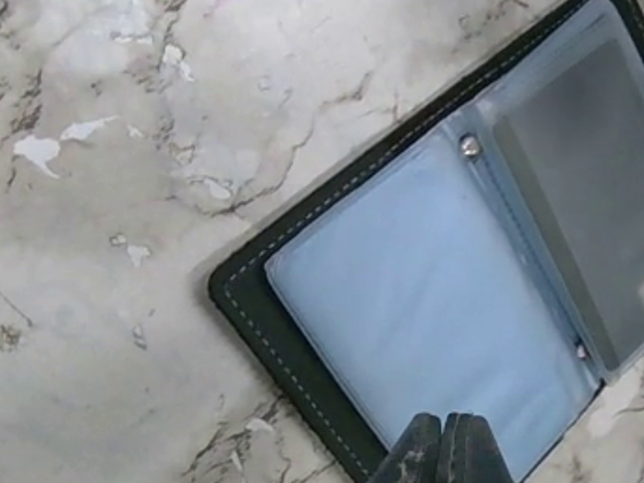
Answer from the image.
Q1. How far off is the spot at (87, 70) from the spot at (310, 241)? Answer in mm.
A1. 58 millimetres

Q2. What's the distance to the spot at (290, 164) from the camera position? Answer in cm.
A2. 20.4 centimetres

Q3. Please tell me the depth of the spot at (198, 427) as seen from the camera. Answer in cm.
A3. 19.5 centimetres

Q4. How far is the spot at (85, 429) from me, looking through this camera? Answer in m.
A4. 0.185 metres

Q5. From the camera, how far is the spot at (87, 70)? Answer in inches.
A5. 7.3 inches

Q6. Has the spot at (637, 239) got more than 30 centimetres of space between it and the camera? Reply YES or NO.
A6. NO

